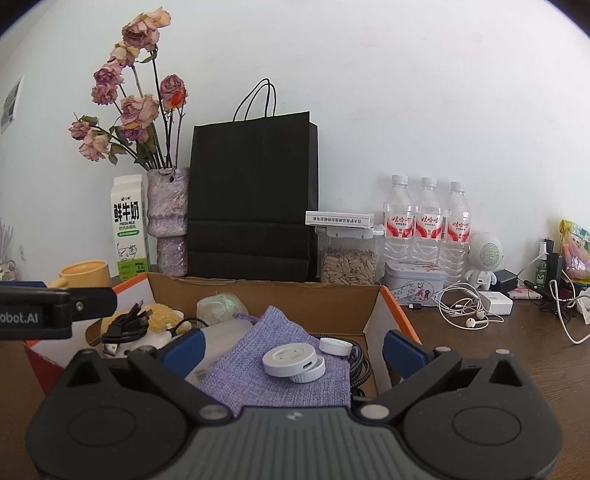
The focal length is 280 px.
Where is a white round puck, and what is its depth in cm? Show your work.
Pixel: (291, 359)
Edge pixels: (263, 365), (316, 354)
Size in pixels = sqrt((316 - 263)**2 + (365 - 354)**2) = 54 px
Physical size ~ 3.8 cm
Distance from the camera = focal length * physical size / size in pixels = 280 * 3.8 / 54 = 19.7 cm
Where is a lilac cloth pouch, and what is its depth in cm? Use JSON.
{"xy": [238, 380], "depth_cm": 16.3}
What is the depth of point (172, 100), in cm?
35.7
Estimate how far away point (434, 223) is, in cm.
47.5
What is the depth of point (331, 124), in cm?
51.8
